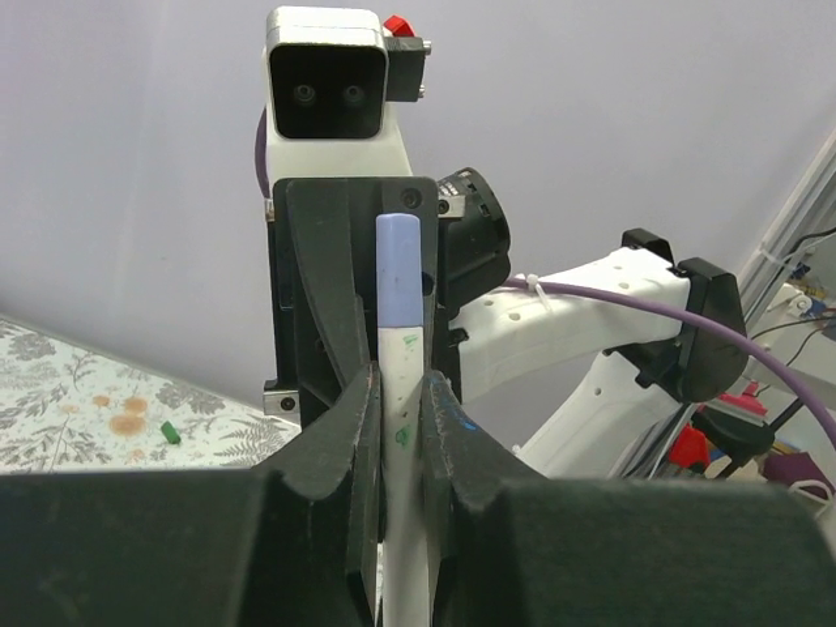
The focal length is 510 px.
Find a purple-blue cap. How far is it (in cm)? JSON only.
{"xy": [399, 294], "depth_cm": 13.7}
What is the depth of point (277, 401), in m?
0.206
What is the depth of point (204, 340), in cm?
75.2
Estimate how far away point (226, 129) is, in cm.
64.6
